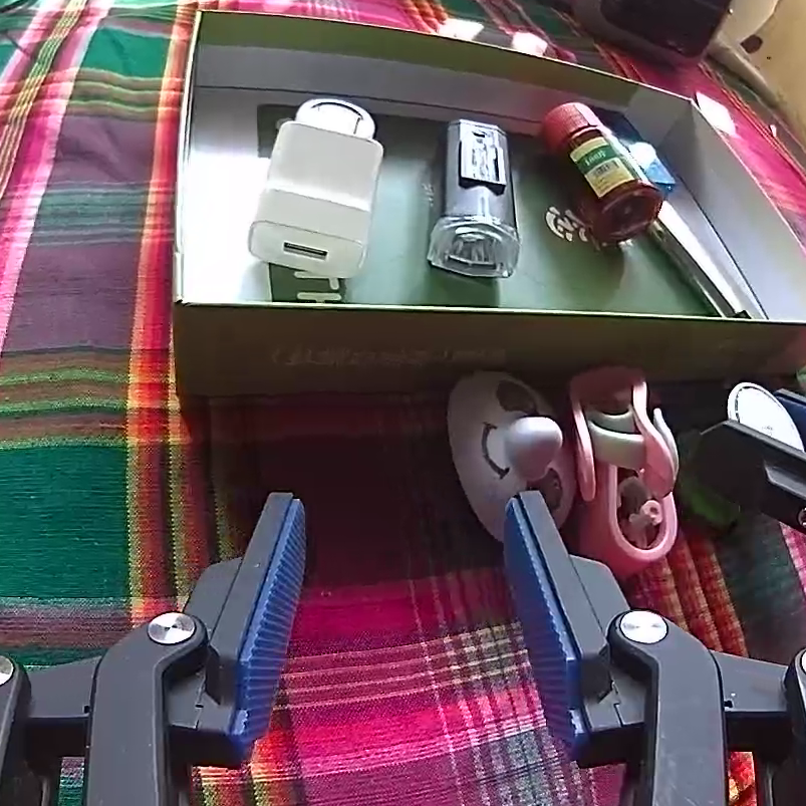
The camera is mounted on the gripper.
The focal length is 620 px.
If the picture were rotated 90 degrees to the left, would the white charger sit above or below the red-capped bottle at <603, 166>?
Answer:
below
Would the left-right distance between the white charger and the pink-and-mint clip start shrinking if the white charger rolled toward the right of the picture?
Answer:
yes
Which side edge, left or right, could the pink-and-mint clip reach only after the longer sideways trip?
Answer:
left
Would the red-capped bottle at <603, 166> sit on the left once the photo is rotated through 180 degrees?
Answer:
yes
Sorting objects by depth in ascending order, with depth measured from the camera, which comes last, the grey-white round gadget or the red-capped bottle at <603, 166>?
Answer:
the red-capped bottle
